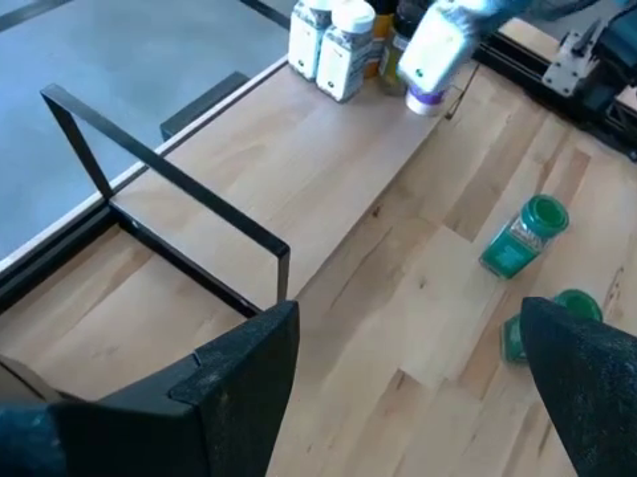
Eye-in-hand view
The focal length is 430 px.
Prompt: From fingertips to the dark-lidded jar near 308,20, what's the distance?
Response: 443 millimetres

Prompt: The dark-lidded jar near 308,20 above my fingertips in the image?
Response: yes

